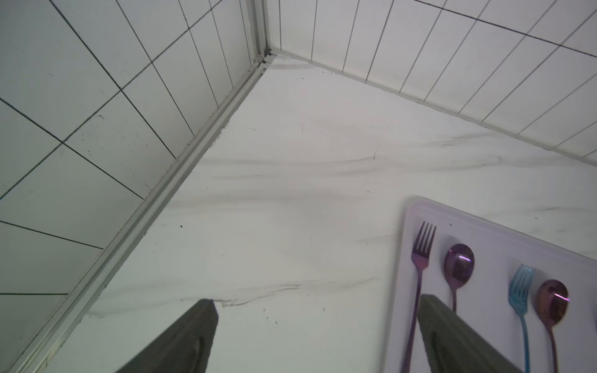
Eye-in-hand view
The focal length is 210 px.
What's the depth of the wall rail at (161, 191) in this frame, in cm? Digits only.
31.8
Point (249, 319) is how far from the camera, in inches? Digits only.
9.6
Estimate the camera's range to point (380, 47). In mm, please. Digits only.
414
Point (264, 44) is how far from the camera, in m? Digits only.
0.487
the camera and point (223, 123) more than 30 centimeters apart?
Yes.
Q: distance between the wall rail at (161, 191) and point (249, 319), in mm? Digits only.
219
